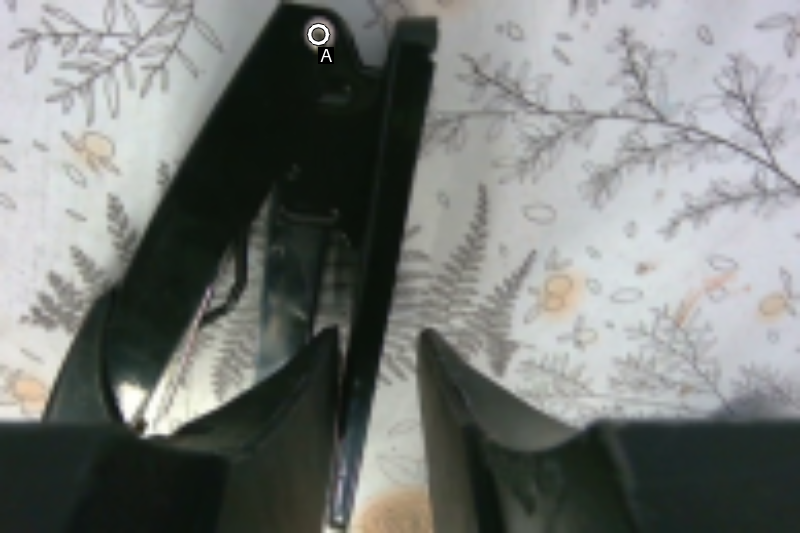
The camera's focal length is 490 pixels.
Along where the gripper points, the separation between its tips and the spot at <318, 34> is 1.1 inches.
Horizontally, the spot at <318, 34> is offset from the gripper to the left.
